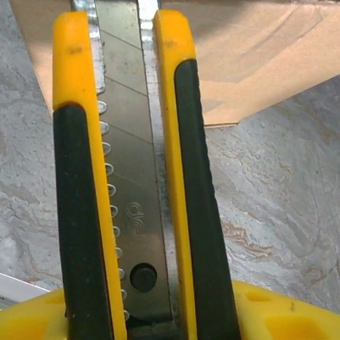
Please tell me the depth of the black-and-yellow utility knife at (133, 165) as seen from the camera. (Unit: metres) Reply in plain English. The black-and-yellow utility knife at (133, 165) lies at roughly 0.078 metres from the camera.
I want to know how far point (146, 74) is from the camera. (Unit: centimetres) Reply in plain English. Point (146, 74) is at a depth of 7.9 centimetres.
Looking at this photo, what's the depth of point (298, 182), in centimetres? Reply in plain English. Point (298, 182) lies at roughly 26.8 centimetres from the camera.
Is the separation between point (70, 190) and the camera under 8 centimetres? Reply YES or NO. YES
